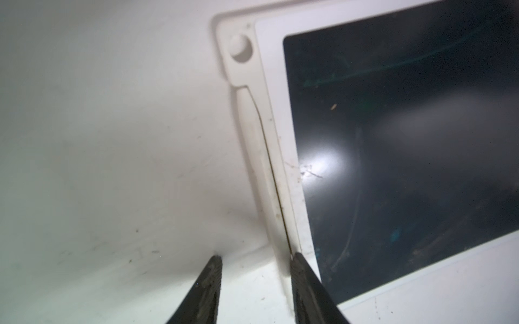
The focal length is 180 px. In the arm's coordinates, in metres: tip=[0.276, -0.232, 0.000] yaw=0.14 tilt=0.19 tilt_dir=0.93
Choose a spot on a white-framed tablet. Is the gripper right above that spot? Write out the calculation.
White-framed tablet: pixel (283, 23)
Spot straight below the gripper: (256, 262)
Error right in the picture ≈ 0.011 m
Error up in the picture ≈ 0.102 m
Picture right, in the arm's axes = (cos(yaw), sin(yaw)) = (cos(0.14), sin(0.14)) = (0.990, 0.140)
Picture up, in the arm's axes = (-sin(yaw), cos(yaw)) = (-0.140, 0.990)
Move = error right × picture right + error up × picture up = 0.011 × (0.990, 0.140) + 0.102 × (-0.140, 0.990) = (-0.003, 0.103) m
New position = tip + move = (0.276, -0.232) + (-0.003, 0.103) = (0.273, -0.129) m
Length of the move = √((-0.003)² + 0.103²) = 0.103 m
Lined up (within 0.02 m)? 0.103 ≥ 0.02, so no
